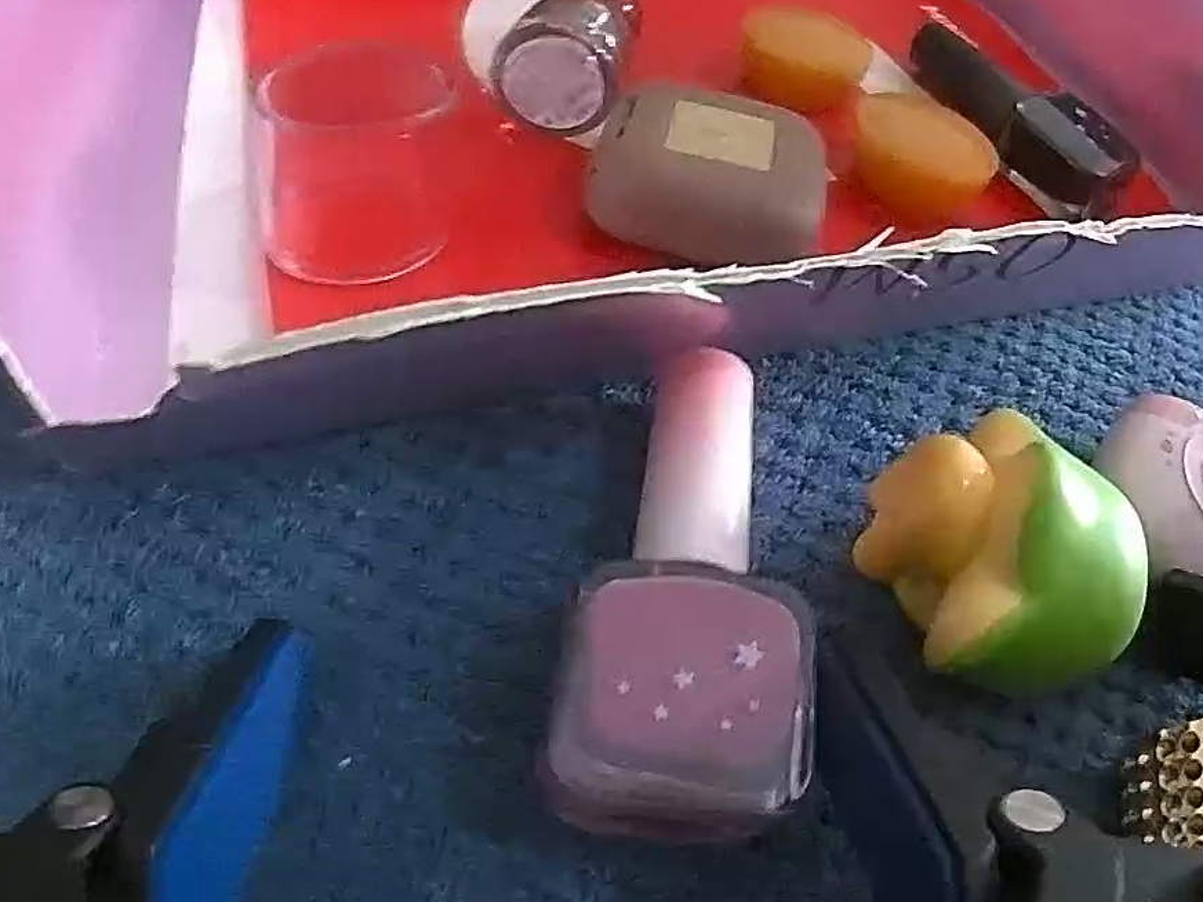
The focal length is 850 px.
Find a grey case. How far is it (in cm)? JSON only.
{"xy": [705, 171], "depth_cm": 16.0}
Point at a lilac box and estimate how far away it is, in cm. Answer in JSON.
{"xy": [974, 288], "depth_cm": 14.7}
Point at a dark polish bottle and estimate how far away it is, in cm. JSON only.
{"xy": [1029, 123], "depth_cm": 19.1}
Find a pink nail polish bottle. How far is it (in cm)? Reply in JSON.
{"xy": [678, 723], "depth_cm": 10.0}
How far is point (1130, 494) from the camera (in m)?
0.125
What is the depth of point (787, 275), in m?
0.120
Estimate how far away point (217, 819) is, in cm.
7.8
